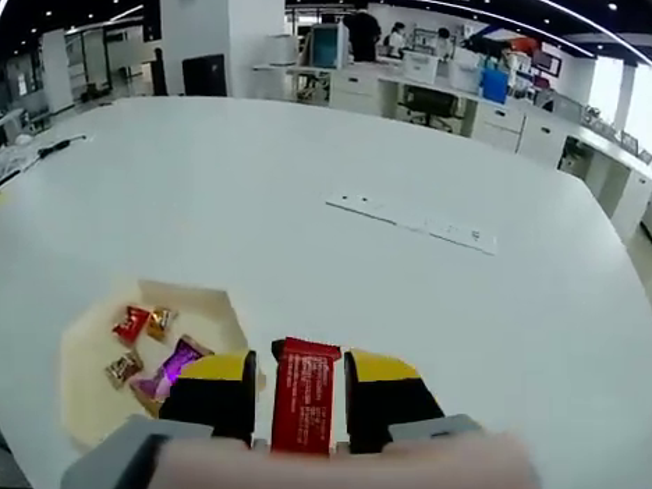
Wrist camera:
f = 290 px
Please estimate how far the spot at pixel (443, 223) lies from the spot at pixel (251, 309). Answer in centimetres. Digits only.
32.9

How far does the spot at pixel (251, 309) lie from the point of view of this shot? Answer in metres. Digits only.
0.306

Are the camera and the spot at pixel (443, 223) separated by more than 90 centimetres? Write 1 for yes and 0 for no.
0

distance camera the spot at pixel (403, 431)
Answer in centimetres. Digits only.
6.0

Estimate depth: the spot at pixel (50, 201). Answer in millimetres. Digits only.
438

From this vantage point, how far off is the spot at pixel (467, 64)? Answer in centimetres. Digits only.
175.7

